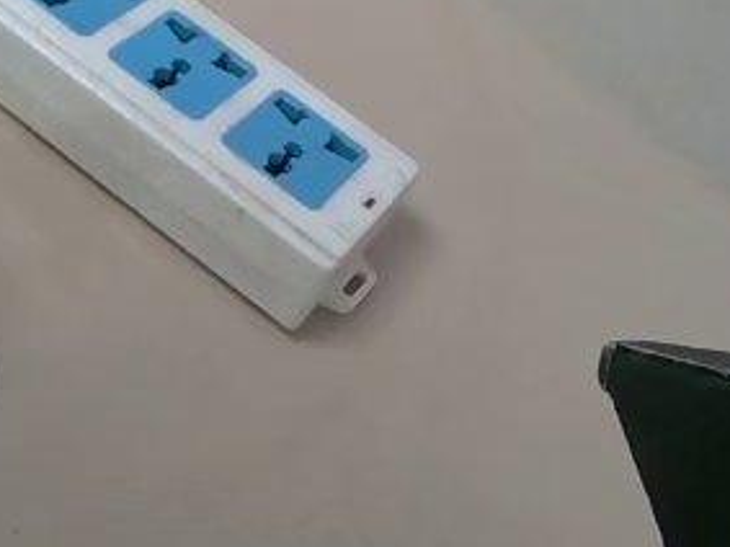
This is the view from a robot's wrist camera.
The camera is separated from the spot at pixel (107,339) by 27 centimeters.
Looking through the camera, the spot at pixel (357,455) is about 28 centimeters away.
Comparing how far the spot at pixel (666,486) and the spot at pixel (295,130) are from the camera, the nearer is the spot at pixel (666,486).
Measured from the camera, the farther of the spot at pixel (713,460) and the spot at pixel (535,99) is the spot at pixel (535,99).
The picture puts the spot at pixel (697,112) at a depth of 43 centimeters.
